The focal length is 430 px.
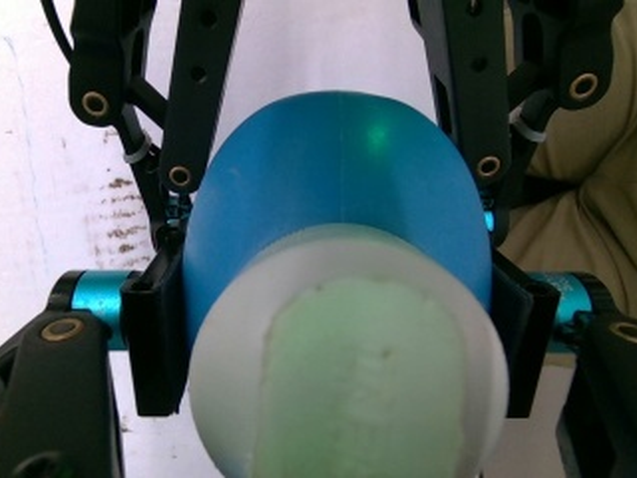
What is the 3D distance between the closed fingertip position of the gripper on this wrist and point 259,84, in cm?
20.8

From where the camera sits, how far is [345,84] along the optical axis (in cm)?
28.8

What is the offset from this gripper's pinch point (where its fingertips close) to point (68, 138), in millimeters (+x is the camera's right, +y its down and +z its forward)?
(-172, -77, 169)

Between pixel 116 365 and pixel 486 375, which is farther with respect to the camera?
pixel 116 365

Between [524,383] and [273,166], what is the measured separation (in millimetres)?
64

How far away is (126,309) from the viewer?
77 millimetres

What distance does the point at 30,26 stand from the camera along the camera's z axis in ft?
0.898

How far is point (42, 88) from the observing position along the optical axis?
0.278 meters

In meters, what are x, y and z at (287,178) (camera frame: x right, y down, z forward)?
(-0.006, -0.011, 0.077)

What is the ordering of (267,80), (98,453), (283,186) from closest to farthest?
(98,453), (283,186), (267,80)

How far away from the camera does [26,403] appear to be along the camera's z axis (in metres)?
0.054

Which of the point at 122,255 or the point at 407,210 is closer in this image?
the point at 407,210

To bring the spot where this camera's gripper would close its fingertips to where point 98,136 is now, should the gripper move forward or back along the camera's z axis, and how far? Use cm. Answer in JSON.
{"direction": "forward", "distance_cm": 17.0}

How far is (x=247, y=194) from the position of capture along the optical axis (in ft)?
0.258

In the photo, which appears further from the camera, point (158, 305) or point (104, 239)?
point (104, 239)

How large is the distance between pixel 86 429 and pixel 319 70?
0.272m

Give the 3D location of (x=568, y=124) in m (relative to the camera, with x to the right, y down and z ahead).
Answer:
(0.234, -0.108, 0.427)

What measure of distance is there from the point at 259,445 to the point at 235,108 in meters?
0.260

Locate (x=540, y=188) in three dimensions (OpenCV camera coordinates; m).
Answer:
(0.255, -0.059, 0.522)

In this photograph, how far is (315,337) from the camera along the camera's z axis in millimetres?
59

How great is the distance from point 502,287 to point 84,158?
286 millimetres

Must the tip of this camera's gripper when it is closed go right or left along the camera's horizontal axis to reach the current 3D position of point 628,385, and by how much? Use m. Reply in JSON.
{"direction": "right", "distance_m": 0.043}

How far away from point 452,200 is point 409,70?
235 millimetres

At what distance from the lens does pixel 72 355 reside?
6.4cm

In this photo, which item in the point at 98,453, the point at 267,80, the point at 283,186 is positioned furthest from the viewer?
the point at 267,80

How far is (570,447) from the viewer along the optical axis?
0.076m

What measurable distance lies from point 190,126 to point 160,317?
0.139 ft
